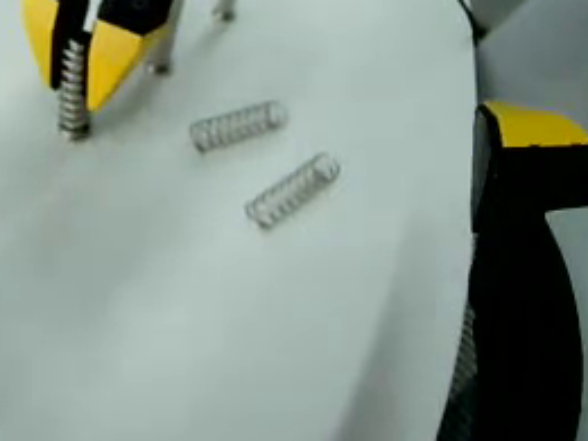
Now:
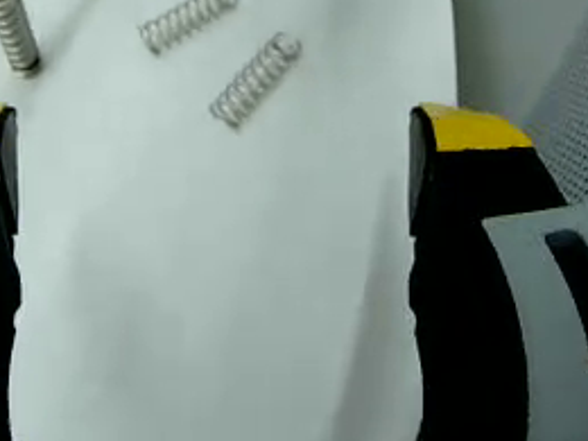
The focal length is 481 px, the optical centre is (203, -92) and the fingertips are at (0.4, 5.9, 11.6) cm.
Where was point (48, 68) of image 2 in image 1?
[95, 138]
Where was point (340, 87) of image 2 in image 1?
[367, 212]
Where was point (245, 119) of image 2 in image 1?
[277, 224]
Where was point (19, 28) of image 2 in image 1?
[81, 90]
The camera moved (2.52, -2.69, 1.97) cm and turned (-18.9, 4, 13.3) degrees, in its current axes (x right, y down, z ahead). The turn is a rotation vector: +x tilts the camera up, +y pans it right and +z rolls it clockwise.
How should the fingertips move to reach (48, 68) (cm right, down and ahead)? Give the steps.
Same point in image 1: (95, 138)
Lens distortion: too large to triangulate
Estimated depth ≈ 20.9 cm
Right of the camera ≈ -7.3 cm
Down from the camera ≈ 7.6 cm
From the fingertips = (right, down, depth) - fingertips = (-7.3, 7.6, 20.9) - (0.4, 5.9, 11.6) = (-7.7, 1.7, 9.3) cm
If I closed now, would that point be between the fingertips? no
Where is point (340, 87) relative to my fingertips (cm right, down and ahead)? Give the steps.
Same point in image 1: (367, 212)
Lens distortion: too large to triangulate
Estimated depth ≈ 21.0 cm
Right of the camera ≈ 6.5 cm
Down from the camera ≈ 8.5 cm
From the fingertips = (right, down, depth) - fingertips = (6.5, 8.5, 21.0) - (0.4, 5.9, 11.6) = (6.1, 2.6, 9.4) cm
If I closed now, would that point be between the fingertips? no
